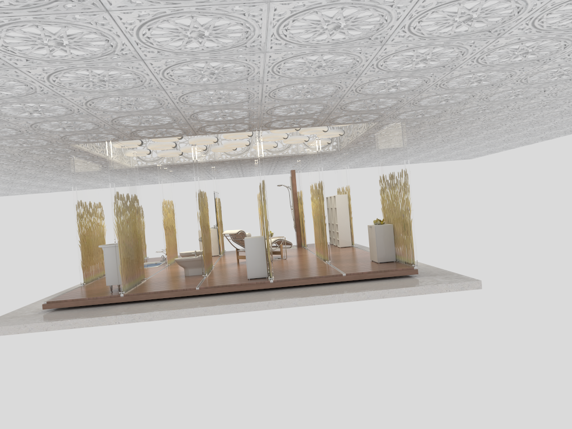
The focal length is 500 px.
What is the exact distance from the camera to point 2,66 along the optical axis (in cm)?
483

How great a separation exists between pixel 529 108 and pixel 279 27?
24.8 ft

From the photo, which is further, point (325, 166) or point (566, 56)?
point (325, 166)

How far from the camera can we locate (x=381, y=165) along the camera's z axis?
10.0 m

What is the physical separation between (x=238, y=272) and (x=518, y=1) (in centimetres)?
705

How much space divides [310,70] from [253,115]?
2602 mm

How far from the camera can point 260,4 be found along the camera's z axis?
153 inches

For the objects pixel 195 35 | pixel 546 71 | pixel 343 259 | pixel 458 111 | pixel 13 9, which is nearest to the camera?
pixel 13 9

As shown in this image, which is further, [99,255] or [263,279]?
[99,255]

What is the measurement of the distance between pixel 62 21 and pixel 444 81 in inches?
199

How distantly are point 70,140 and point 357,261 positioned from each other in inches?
236

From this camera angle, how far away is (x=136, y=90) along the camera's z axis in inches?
241

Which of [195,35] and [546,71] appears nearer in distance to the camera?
[195,35]

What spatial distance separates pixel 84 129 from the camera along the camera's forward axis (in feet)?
27.1

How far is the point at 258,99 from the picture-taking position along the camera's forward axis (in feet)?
23.3

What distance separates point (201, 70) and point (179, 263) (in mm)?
5457

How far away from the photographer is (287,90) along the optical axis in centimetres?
674

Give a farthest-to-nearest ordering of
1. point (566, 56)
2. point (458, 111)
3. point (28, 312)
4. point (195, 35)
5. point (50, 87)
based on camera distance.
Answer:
point (458, 111) → point (28, 312) → point (566, 56) → point (50, 87) → point (195, 35)

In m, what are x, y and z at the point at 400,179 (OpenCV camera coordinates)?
(2.05, -0.63, 8.87)

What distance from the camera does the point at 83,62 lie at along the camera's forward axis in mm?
4912

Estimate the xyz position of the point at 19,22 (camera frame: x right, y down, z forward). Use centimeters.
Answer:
(-207, -149, 385)

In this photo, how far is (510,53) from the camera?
5879mm

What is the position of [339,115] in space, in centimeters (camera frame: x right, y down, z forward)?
(98, -179, 898)
